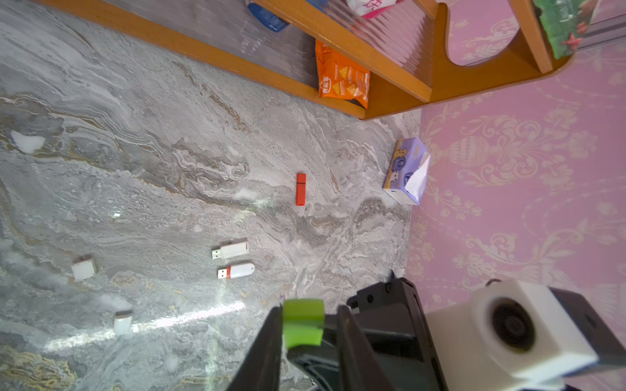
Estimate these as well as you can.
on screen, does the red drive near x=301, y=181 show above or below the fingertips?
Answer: above
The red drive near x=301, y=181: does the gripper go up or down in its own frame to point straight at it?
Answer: down
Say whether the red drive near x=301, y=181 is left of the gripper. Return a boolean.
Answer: true
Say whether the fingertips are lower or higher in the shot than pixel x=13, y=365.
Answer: higher
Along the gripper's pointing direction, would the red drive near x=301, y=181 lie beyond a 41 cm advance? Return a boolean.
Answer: false
